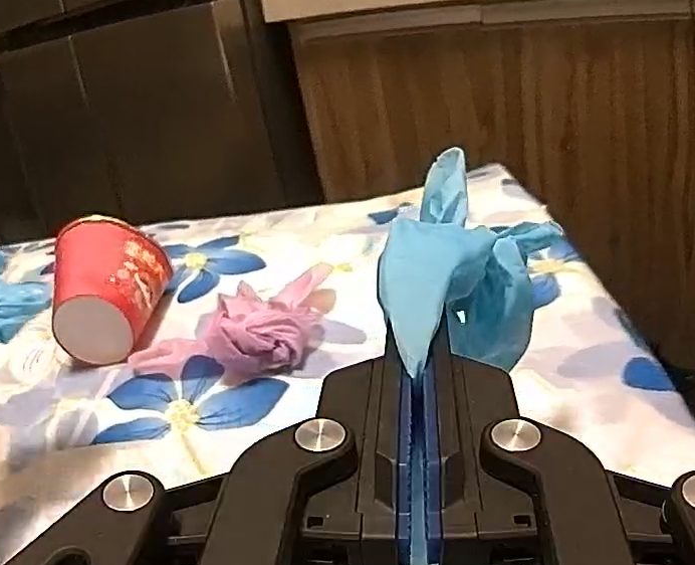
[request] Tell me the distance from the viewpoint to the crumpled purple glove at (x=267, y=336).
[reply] Roughly 30.3 cm
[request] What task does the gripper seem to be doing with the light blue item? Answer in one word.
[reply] Grasping
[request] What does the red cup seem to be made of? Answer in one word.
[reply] Paper
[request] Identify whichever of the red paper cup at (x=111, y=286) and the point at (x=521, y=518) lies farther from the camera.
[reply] The red paper cup at (x=111, y=286)
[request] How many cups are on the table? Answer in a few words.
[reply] Just one cup
